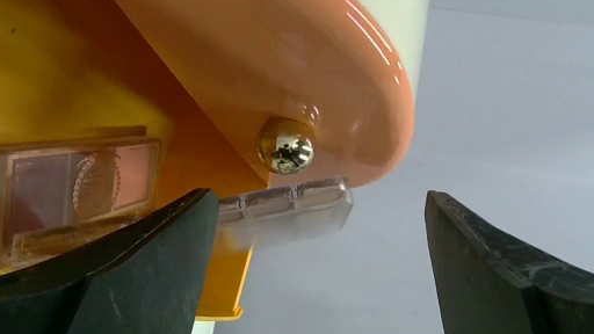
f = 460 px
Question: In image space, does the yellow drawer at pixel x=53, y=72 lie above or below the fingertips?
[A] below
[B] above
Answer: [B]

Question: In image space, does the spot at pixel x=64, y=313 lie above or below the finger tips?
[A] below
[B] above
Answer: [A]

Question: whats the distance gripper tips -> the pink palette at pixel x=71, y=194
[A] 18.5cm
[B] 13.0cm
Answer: [B]

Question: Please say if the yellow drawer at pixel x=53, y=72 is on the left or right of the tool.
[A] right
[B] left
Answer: [B]

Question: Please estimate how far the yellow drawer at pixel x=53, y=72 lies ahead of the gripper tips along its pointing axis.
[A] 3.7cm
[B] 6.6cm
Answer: [B]

